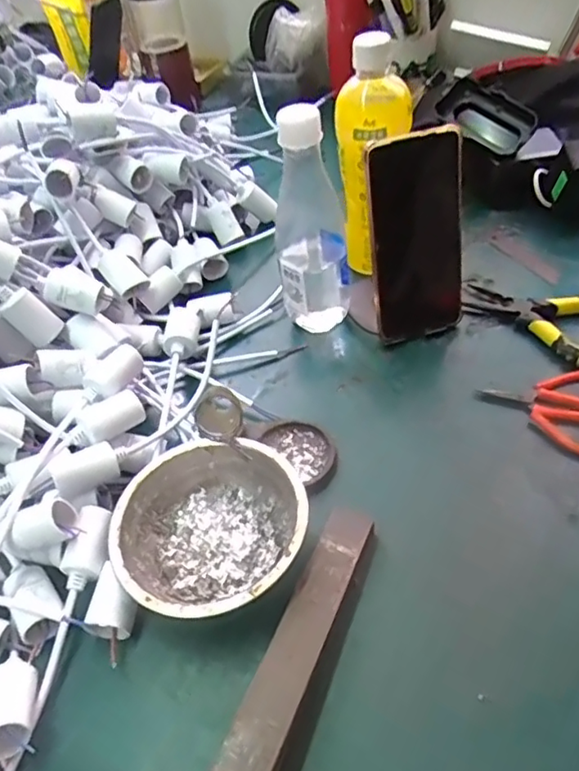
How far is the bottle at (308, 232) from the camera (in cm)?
50.0
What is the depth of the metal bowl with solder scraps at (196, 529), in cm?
39.5
